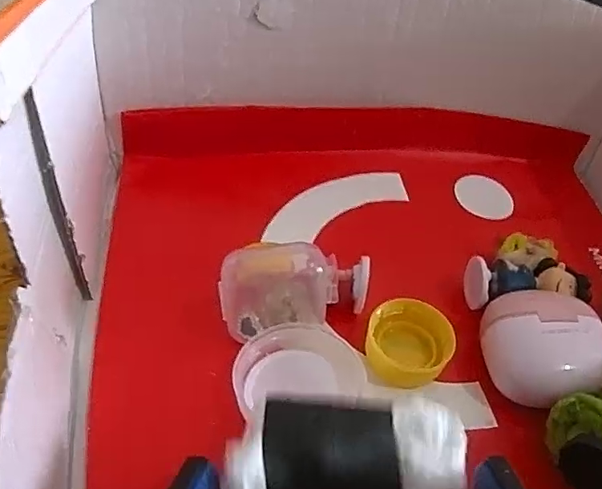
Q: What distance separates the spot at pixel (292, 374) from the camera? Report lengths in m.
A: 0.150
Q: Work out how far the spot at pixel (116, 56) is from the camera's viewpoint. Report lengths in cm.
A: 19.6
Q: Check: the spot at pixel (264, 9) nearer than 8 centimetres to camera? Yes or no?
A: No.
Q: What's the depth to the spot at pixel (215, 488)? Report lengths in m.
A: 0.105
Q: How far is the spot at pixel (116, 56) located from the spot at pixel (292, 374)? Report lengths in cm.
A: 15.5
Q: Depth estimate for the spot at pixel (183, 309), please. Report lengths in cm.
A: 17.6
